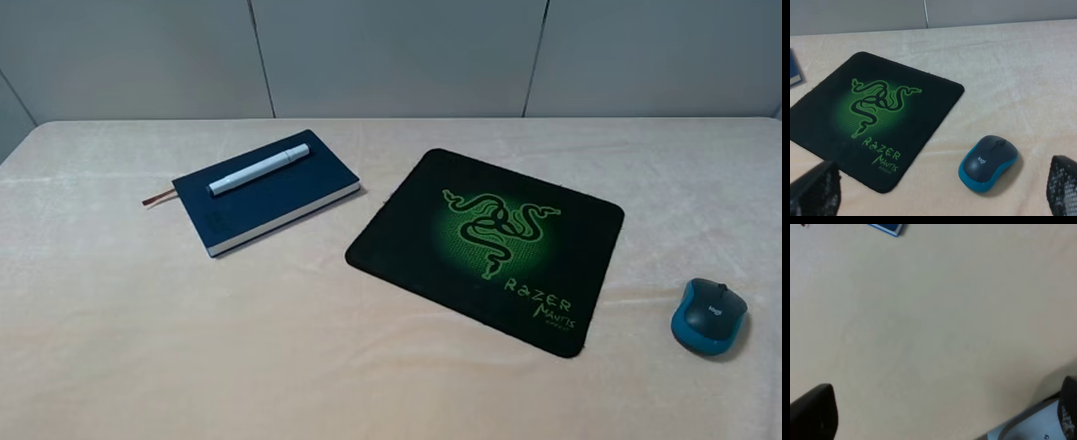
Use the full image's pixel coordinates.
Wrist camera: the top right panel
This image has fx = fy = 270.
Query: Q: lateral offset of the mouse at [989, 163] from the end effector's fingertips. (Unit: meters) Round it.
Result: right by 0.07m
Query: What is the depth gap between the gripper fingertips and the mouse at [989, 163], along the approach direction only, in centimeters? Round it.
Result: approx. 21cm
